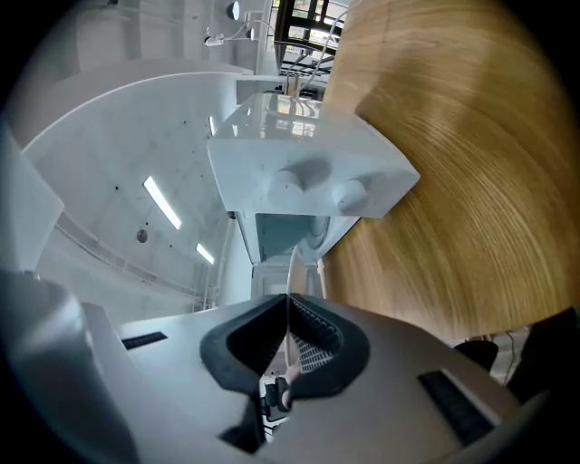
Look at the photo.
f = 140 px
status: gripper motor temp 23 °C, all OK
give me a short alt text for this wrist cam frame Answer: Fisheye view past a gripper of a white appliance with knobs on a wood-grain surface, tilted sideways.
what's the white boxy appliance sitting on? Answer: The white boxy appliance is on the wood-grain surface.
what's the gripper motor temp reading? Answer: 23 °C
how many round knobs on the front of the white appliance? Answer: two
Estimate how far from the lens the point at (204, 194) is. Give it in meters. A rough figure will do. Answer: 4.6
